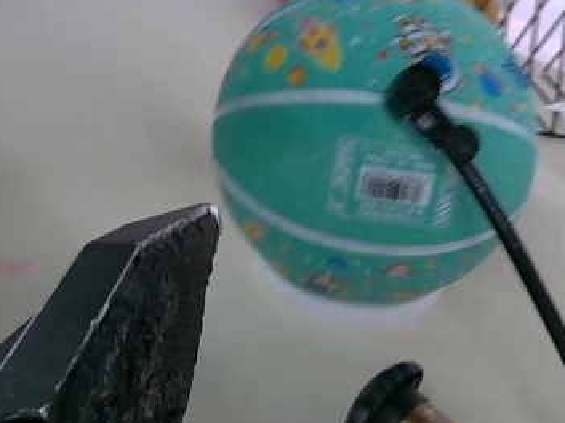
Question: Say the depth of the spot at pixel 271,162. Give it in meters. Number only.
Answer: 0.290

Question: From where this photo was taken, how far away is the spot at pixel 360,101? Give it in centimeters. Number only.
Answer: 26.7

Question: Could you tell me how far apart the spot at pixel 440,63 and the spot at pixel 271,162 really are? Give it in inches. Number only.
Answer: 3.5

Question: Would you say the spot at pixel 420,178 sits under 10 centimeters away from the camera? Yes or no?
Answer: No

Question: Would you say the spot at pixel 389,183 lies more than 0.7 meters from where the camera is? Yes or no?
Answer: No

